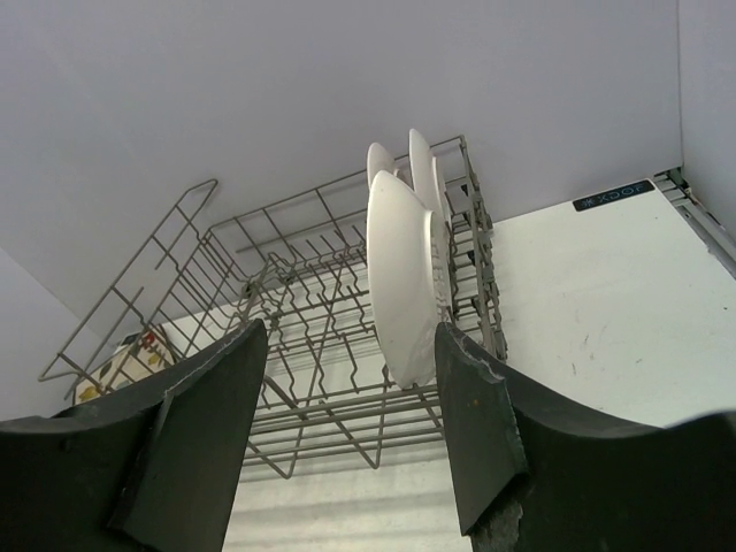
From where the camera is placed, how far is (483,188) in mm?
735

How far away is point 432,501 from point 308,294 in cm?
44.3

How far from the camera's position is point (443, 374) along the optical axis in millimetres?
136

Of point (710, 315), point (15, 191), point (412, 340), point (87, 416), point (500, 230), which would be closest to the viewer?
point (87, 416)

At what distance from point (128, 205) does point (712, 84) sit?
90.4 centimetres

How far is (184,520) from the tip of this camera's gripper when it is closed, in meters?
0.076

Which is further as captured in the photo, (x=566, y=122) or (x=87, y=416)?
(x=566, y=122)

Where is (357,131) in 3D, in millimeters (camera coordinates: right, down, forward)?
(-18, -235, 700)

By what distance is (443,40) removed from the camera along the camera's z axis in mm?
607

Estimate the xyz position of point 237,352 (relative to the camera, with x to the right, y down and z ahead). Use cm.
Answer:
(-3.4, 1.8, 11.8)

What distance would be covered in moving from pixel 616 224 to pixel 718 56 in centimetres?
22.0

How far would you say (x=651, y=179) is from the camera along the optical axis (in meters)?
0.683

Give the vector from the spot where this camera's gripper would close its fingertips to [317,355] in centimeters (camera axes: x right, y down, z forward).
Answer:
(-6.8, 9.1, 51.7)

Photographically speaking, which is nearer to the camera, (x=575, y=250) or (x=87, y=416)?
(x=87, y=416)

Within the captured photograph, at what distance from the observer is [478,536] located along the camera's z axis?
0.318ft

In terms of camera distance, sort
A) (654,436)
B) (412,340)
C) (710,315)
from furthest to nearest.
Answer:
(710,315)
(412,340)
(654,436)

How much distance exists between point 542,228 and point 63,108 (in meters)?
0.784

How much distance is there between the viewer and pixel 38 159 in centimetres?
77.2

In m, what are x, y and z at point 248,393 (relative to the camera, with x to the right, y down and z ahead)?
(-0.035, 0.032, 0.130)

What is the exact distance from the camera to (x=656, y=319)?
496mm

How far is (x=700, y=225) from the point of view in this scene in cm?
58.4

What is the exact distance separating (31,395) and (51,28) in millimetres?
654

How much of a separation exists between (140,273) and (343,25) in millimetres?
623

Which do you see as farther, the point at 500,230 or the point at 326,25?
the point at 500,230

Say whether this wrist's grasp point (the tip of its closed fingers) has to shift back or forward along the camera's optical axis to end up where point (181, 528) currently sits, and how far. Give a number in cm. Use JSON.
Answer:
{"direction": "back", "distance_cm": 6.6}

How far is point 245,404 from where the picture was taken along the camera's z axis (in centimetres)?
12.8

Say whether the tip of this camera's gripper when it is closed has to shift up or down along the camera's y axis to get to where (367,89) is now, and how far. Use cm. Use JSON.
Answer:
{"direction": "up", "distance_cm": 30.0}
